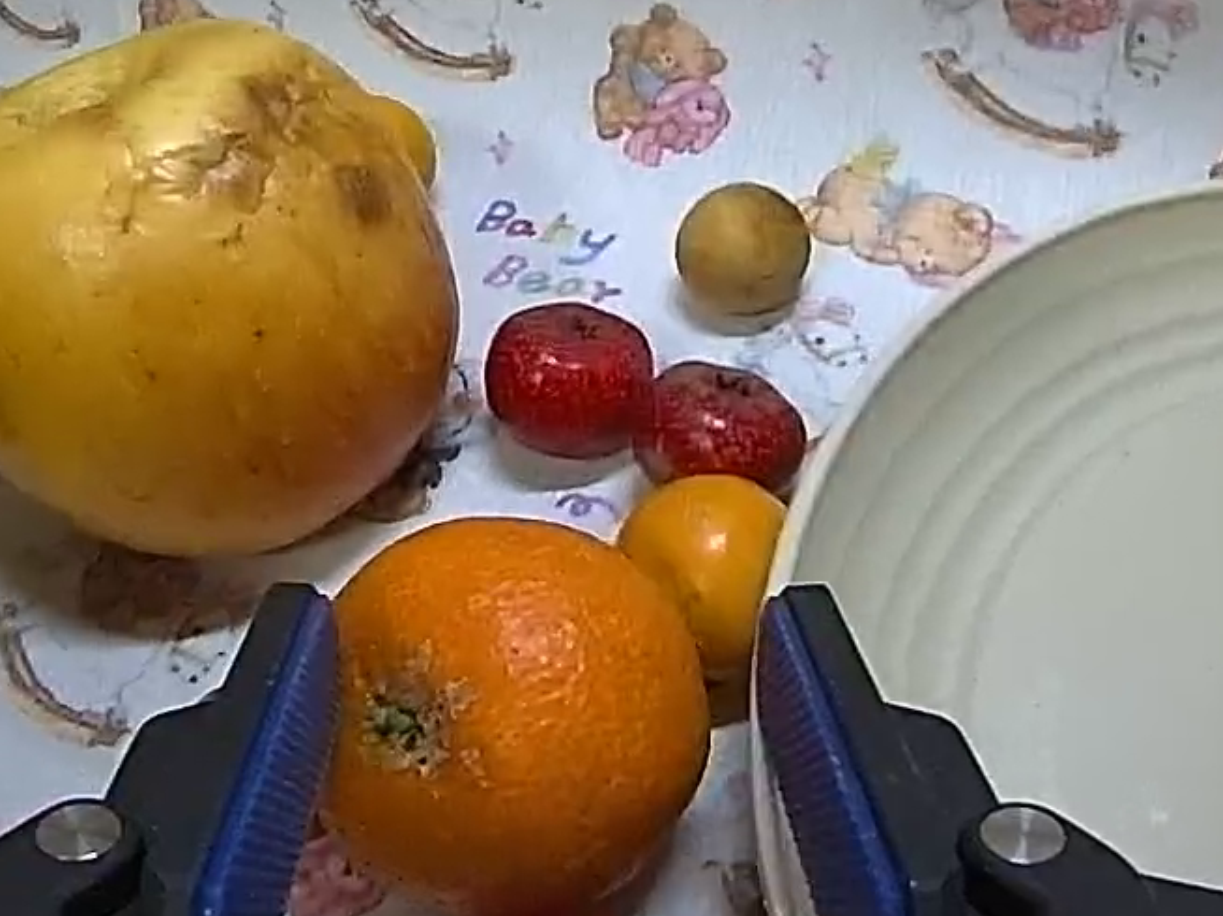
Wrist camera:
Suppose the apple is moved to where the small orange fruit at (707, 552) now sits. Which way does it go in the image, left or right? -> right
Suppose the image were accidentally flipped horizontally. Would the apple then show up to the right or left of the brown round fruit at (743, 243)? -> right
